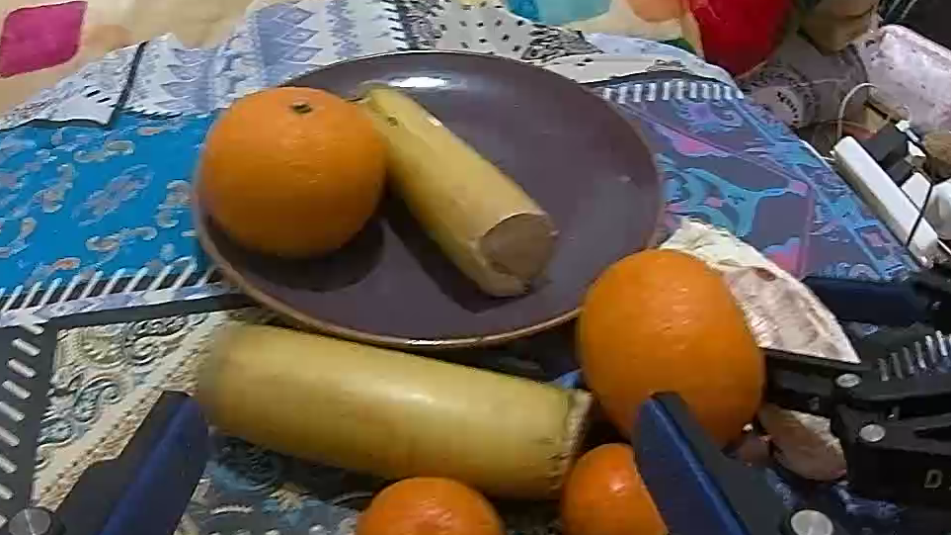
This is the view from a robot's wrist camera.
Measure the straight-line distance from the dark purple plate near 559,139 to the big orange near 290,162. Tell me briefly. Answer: Roughly 5.5 inches in a straight line.
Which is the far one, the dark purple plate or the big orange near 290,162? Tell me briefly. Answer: the dark purple plate
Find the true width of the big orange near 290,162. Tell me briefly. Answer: Around 2.6 inches, I'd say.
